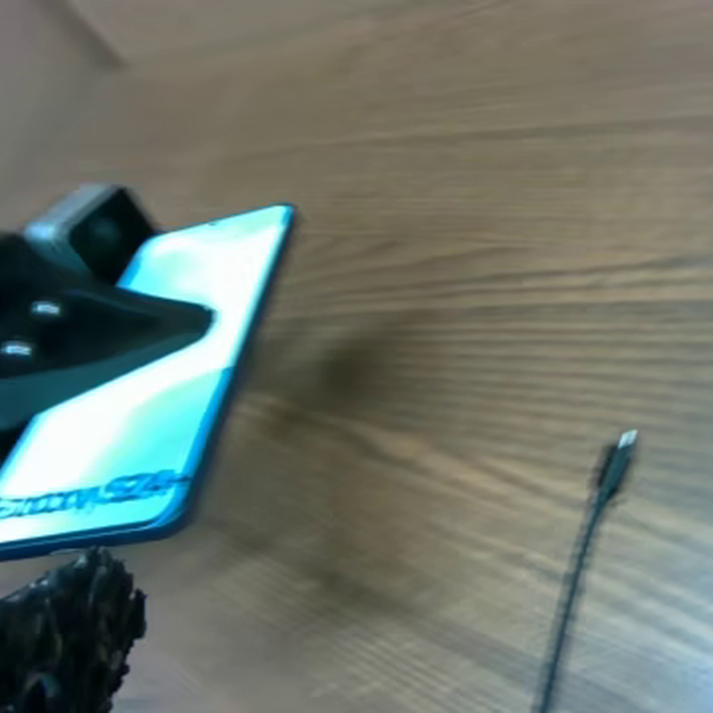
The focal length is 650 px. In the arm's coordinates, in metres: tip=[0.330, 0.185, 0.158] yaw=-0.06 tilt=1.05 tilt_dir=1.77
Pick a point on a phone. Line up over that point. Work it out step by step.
Phone: pixel (100, 474)
Where the gripper would land: (653, 689)
Offset right in the picture ~ -0.126 m
Offset up in the picture ~ 0.048 m
Picture right, in the arm's axes = (cos(yaw), sin(yaw)) = (cos(-0.06), sin(-0.06)) = (0.998, -0.060)
Picture up, in the arm's axes = (-sin(yaw), cos(yaw)) = (0.060, 0.998)
Move = offset right * picture right + offset up * picture up = -0.126 * (0.998, -0.060) + 0.048 * (0.060, 0.998) = (-0.123, 0.055) m
New position = tip + move = (0.330, 0.185) + (-0.123, 0.055) = (0.207, 0.240) m
Distance to move = sqrt((-0.123)**2 + 0.055**2) = 0.135 m
Already lined up (within 0.02 m)? 0.135 >= 0.02, so no
